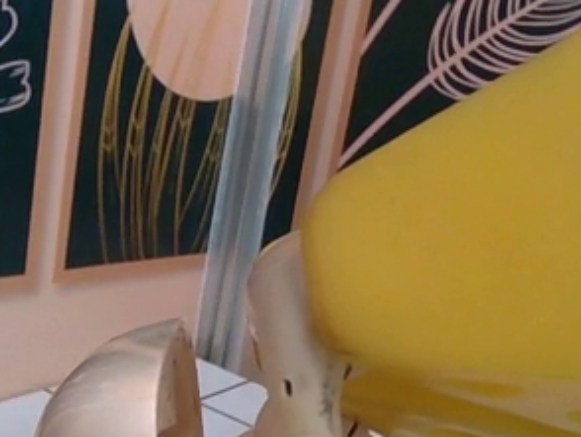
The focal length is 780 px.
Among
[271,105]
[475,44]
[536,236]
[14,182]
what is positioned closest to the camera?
[536,236]

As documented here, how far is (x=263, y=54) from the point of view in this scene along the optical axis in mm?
851

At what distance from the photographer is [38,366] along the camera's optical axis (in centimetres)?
69.3

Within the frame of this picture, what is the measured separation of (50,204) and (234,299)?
0.278 meters

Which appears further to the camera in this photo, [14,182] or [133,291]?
[133,291]

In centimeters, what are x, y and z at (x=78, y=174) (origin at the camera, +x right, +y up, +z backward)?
(-18.3, 3.6, -69.0)

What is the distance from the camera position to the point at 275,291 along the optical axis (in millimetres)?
73

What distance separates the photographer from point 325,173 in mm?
843

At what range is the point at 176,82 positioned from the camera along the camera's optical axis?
77.2 centimetres

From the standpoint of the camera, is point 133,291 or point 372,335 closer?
point 372,335

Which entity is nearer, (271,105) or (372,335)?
(372,335)

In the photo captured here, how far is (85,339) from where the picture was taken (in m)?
0.739

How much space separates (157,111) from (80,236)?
5.53 inches

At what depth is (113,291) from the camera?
0.758 meters

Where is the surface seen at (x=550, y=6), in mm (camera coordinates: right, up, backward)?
(233, 188, -724)

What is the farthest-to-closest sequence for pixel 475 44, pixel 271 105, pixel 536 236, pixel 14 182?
pixel 271 105 → pixel 475 44 → pixel 14 182 → pixel 536 236

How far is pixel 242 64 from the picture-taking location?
85.3 centimetres

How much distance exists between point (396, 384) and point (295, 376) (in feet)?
0.048

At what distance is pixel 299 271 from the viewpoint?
0.071 meters

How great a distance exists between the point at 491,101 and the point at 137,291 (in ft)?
2.470

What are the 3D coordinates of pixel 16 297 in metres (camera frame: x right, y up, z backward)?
(-0.230, -0.067, -0.658)

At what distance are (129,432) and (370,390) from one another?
26 millimetres

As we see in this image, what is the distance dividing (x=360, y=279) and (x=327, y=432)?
0.016 m
